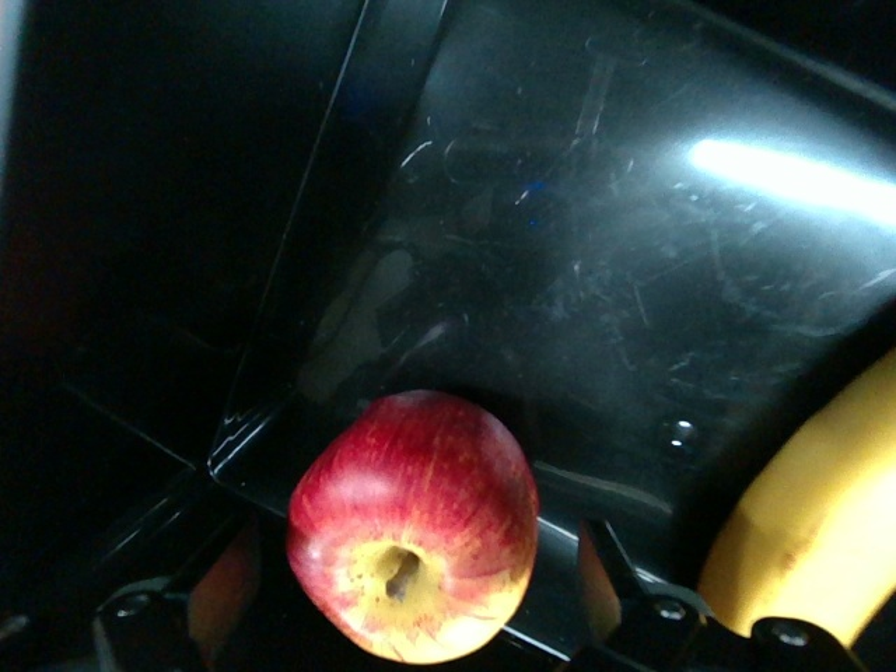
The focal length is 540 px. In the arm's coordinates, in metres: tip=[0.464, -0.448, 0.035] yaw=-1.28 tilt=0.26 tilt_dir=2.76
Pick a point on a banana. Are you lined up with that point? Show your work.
Banana: pixel (805, 532)
Where the gripper would land: (418, 547)
Gap right in the picture ≈ 0.108 m
Gap up in the picture ≈ 0.013 m
Picture right, in the arm's axes = (cos(yaw), sin(yaw)) = (cos(-1.28), sin(-1.28)) = (0.287, -0.958)
Picture up, in the arm's axes = (-sin(yaw), cos(yaw)) = (0.958, 0.287)
Move = gap right × picture right + gap up × picture up = 0.108 × (0.287, -0.958) + 0.013 × (0.958, 0.287) = (0.043, -0.100) m
New position = tip + move = (0.464, -0.448) + (0.043, -0.100) = (0.507, -0.548) m
Length of the move = √(0.043² + (-0.100)²) = 0.109 m
Lined up (within 0.02 m)? 0.109 ≥ 0.02, so no
